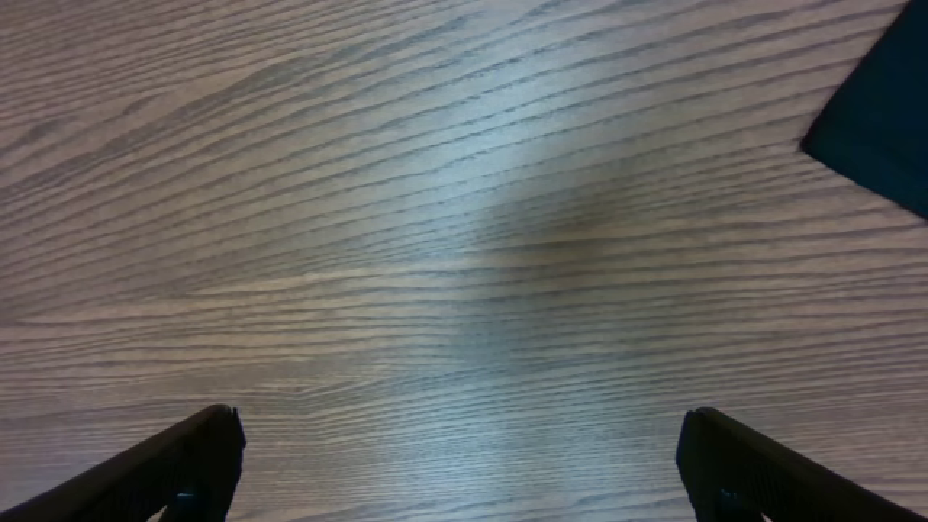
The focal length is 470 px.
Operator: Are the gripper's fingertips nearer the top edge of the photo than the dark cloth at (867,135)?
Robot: No
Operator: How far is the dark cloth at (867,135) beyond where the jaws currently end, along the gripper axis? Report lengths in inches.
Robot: 6.1 in
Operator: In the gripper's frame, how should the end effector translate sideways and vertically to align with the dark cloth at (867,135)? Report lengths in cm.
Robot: Right 19.2 cm / up 3.3 cm
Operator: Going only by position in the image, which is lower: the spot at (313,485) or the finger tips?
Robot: The spot at (313,485)
